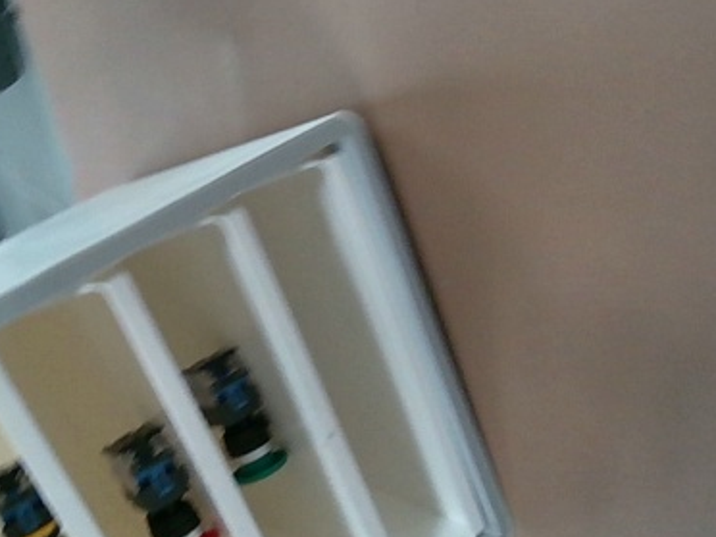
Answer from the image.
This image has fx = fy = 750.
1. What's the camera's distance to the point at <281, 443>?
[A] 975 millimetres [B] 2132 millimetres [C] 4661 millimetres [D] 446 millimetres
[D] 446 millimetres
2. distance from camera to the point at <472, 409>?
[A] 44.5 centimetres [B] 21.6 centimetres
[A] 44.5 centimetres
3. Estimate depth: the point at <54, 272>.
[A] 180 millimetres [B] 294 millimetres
[B] 294 millimetres
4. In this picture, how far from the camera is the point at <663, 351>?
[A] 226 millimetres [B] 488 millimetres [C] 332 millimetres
[C] 332 millimetres
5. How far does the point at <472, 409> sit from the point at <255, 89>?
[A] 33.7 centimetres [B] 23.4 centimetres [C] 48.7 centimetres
[B] 23.4 centimetres
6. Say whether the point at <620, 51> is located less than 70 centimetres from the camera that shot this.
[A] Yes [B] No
[A] Yes
